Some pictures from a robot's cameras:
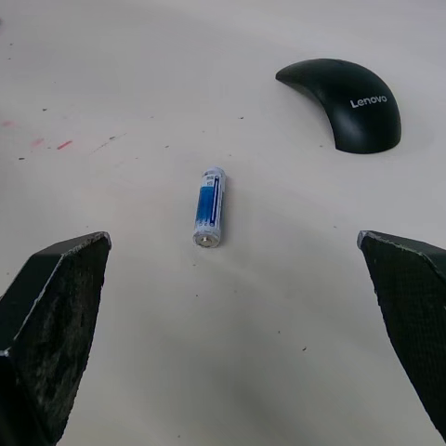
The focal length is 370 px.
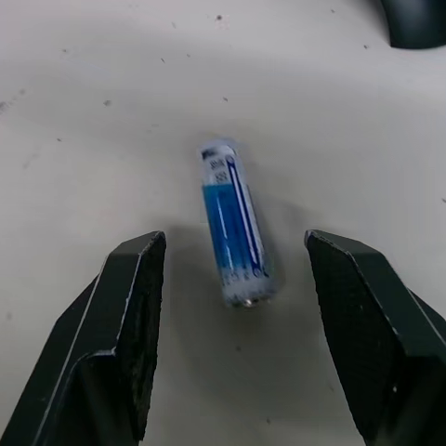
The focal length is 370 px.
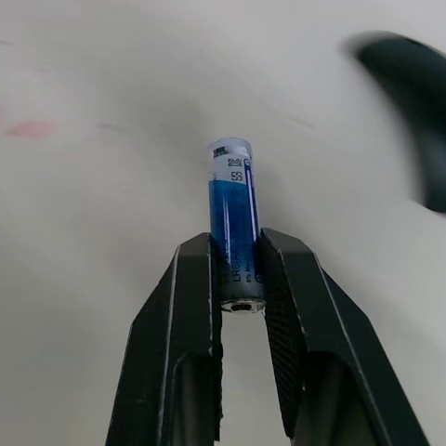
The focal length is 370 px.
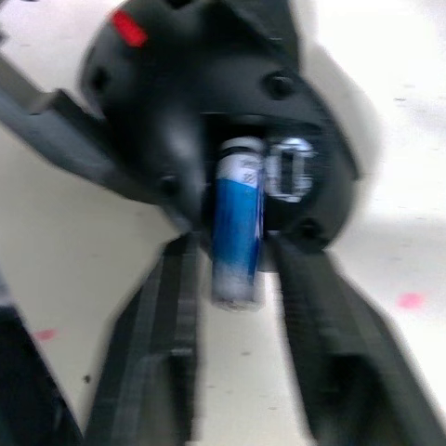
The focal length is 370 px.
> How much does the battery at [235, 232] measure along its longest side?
approximately 4.0 centimetres
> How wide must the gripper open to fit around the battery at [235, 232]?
approximately 1.3 centimetres
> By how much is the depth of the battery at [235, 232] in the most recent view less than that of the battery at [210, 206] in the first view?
9.4 centimetres
